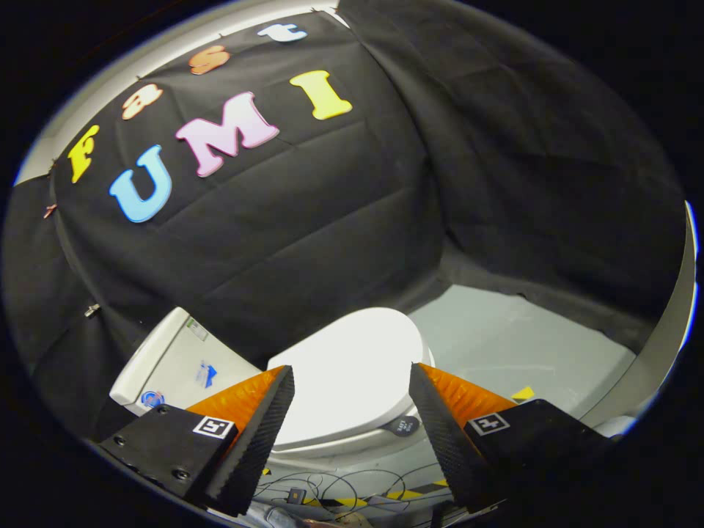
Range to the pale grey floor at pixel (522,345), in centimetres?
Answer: Close to 54.3 centimetres.
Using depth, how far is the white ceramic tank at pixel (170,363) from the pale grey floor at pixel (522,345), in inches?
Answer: Best guess: 35.3 inches.
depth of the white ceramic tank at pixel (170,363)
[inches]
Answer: 13.2 inches or so.
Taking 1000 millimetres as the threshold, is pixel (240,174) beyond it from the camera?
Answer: no
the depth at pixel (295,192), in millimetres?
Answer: Depth: 796 millimetres.
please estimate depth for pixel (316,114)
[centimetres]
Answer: Maybe 73.6 centimetres.
